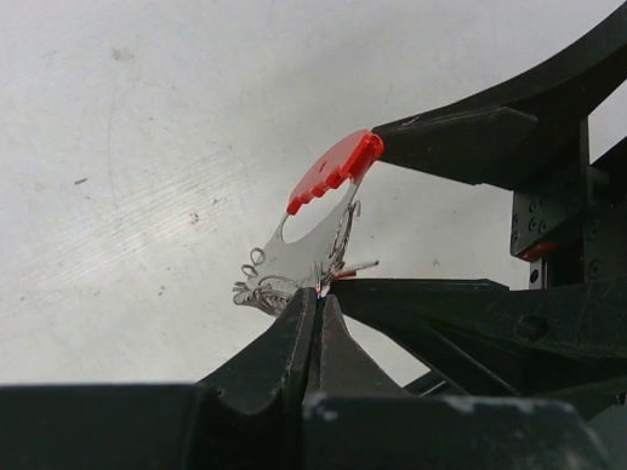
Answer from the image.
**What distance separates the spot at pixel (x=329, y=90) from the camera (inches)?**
about 20.1 inches

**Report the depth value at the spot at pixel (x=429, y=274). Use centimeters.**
about 52.9 centimeters

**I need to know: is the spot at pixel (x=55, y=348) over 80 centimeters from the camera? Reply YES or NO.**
NO

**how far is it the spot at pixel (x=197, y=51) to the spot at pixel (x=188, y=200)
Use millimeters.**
about 150 millimeters

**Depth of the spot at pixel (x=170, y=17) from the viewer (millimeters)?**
about 483 millimeters

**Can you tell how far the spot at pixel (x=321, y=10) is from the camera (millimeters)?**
about 509 millimeters

